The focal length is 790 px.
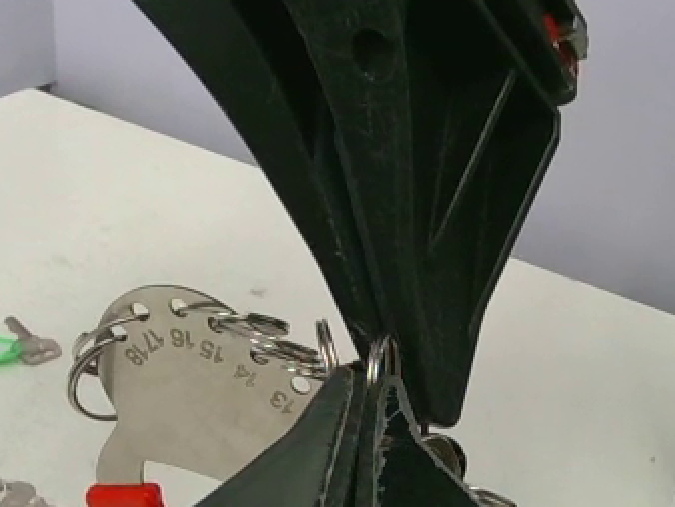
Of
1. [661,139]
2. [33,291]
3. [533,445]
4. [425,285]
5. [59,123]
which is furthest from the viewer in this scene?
[59,123]

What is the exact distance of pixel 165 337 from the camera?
6.76 inches

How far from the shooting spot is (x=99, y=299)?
55.4 cm

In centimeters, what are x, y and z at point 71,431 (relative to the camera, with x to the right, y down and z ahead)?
(-14.8, 10.0, 44.5)

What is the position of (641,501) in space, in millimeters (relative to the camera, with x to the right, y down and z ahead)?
(182, 148, 450)

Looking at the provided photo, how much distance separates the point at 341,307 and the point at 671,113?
54.7 centimetres

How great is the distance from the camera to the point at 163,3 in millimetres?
152

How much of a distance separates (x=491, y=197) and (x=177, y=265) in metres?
0.448

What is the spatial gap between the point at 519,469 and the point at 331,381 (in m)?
0.361

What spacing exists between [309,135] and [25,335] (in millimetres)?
404

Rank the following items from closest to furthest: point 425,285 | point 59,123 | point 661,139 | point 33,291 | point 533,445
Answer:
point 425,285, point 533,445, point 33,291, point 661,139, point 59,123

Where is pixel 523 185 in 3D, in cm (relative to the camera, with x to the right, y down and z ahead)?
(4.4, -1.6, 18.3)

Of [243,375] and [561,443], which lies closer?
[243,375]

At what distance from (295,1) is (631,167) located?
579 millimetres

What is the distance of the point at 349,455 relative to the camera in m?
0.100

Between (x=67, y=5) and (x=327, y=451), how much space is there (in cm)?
85.2

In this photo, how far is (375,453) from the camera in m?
0.100

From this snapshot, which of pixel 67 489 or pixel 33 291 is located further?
pixel 33 291

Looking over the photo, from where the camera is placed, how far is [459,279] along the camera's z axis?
0.564 ft

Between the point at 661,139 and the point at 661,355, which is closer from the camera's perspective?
the point at 661,355

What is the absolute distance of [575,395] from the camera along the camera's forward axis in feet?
1.737

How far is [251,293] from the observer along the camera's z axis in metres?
0.585

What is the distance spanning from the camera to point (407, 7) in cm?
15.5
